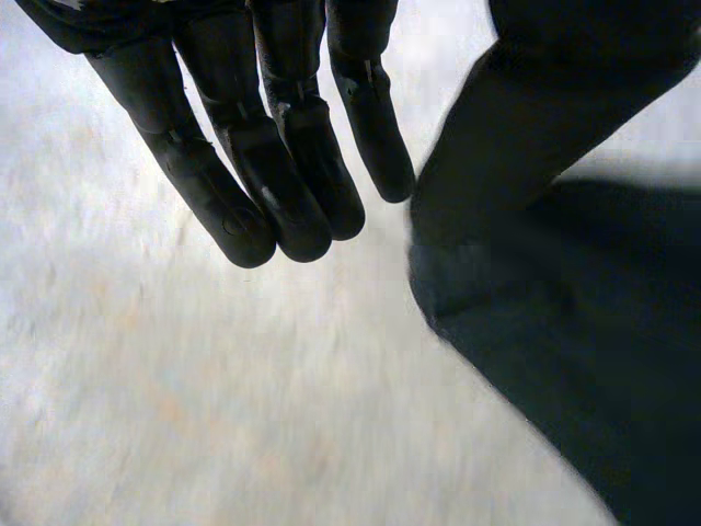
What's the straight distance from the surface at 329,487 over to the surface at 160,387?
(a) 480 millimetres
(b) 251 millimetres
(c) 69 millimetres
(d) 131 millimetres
b
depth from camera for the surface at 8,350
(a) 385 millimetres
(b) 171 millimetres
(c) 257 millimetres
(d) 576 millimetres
d
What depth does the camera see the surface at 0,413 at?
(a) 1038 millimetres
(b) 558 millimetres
b
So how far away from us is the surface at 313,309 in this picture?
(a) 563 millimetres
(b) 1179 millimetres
a
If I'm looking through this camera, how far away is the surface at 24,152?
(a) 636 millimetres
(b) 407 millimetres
a
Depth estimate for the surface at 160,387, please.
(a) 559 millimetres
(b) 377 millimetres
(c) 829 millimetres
a
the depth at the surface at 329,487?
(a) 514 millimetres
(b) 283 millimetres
a
